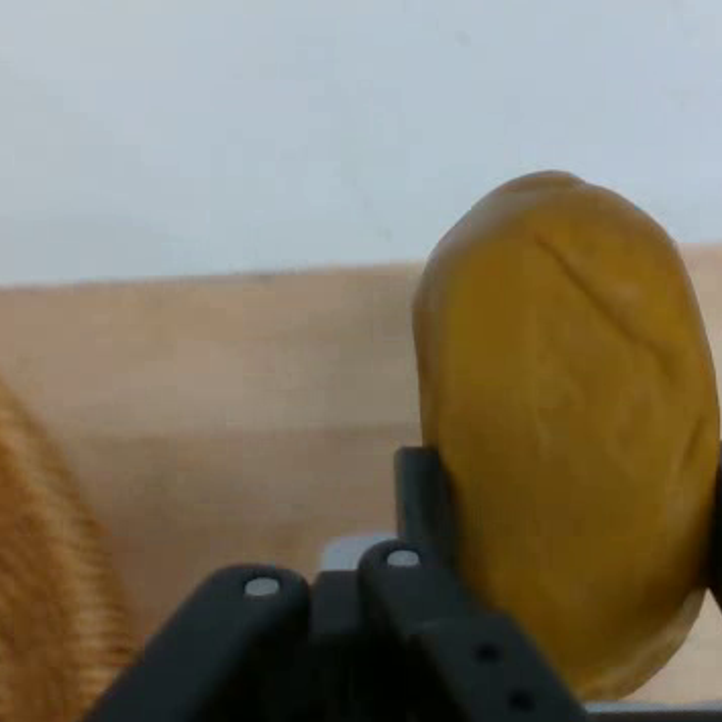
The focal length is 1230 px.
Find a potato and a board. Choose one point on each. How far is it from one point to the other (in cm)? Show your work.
Potato: at (572, 427), depth ~ 18.1 cm
Board: at (211, 413), depth ~ 32.8 cm
Offset across the image ~ 7.3 cm
Depth offset = 32.8 - 18.1 = 14.7 cm
Distance = sqrt(offset across the image**2 + depth offset**2) = sqrt(7.3**2 + 14.7**2) = 16.4 cm
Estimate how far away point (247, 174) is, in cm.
35.4
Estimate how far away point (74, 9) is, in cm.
37.8
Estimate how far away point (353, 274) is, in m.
0.337
